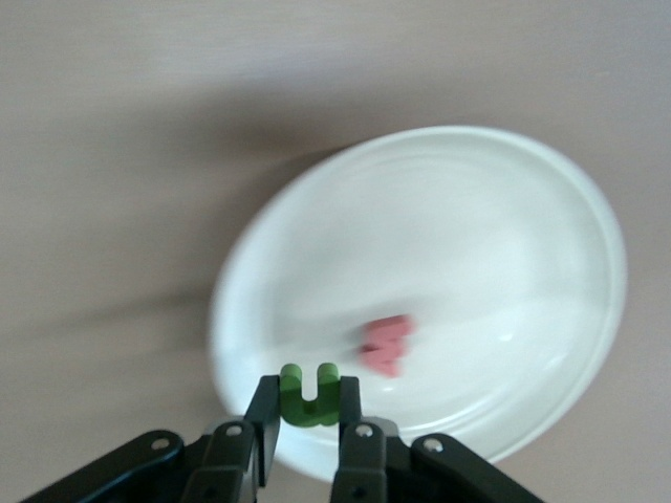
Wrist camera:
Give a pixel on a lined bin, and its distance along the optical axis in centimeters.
Not visible
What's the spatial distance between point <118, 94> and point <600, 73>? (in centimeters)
21.1cm
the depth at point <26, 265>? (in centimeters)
18.1cm
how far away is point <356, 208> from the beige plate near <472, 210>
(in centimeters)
5.7cm
